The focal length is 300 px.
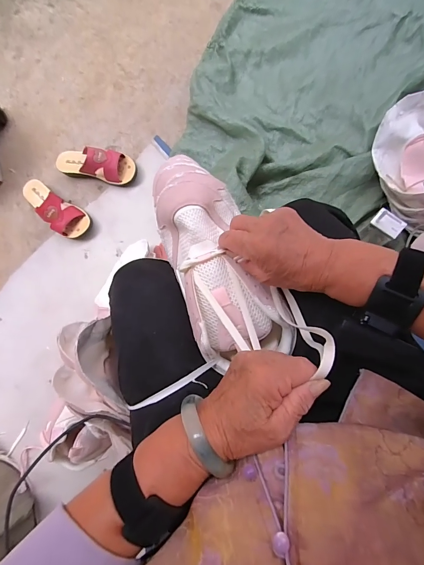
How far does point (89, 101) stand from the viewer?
0.873 meters

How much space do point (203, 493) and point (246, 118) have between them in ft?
2.575

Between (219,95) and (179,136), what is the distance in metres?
0.144

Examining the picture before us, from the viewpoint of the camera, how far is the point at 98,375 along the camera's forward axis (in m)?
0.429

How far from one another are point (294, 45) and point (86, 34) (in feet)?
2.014

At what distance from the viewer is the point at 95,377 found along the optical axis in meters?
0.426

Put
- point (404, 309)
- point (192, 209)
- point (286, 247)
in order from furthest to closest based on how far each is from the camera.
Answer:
1. point (192, 209)
2. point (286, 247)
3. point (404, 309)

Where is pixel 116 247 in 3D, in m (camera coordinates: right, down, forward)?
(-0.254, -0.094, 0.808)

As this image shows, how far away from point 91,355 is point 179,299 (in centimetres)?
16.0

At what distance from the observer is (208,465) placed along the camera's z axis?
0.223 meters

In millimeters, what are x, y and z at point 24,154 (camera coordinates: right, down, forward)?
(-544, -374, 883)

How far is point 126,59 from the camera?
873 millimetres

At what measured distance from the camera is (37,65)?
0.924 meters

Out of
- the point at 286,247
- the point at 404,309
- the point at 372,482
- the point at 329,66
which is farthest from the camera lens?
the point at 329,66

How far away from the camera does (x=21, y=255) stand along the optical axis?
0.850 meters

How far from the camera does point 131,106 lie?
84.3cm

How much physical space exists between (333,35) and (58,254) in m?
0.906

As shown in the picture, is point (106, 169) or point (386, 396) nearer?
point (386, 396)

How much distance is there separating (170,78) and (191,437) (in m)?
0.920

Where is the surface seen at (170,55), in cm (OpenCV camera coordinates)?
(-11.6, -62.9, 84.1)

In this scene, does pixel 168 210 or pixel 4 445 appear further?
pixel 4 445

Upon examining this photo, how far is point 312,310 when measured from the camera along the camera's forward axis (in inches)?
12.73

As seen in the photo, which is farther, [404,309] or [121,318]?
[121,318]
